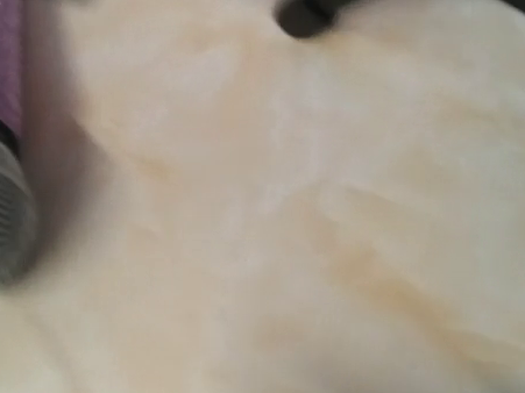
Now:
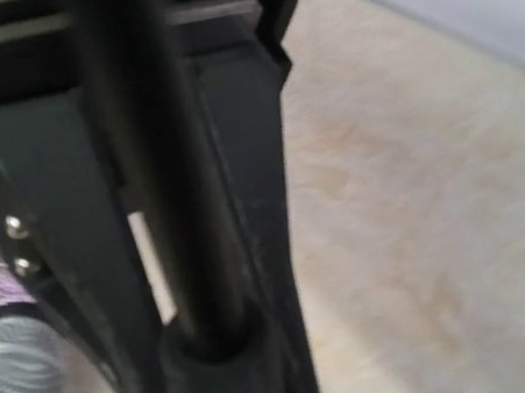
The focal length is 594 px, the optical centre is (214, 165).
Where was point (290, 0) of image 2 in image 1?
out of view
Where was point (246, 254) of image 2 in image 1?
out of view
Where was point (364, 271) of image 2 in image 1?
out of view
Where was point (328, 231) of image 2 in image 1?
out of view
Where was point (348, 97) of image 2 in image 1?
out of view
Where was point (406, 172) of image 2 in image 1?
out of view
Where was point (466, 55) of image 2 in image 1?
out of view
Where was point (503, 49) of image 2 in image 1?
out of view
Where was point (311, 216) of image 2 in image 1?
out of view
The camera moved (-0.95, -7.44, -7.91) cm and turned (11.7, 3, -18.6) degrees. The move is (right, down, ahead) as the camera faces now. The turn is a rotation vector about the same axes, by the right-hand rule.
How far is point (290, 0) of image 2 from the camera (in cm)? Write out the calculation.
Same point in image 1: out of view, so can't triangulate
Depth ≈ 14.1 cm
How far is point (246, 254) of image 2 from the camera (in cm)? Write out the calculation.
Same point in image 1: out of view, so can't triangulate
Depth ≈ 11.6 cm
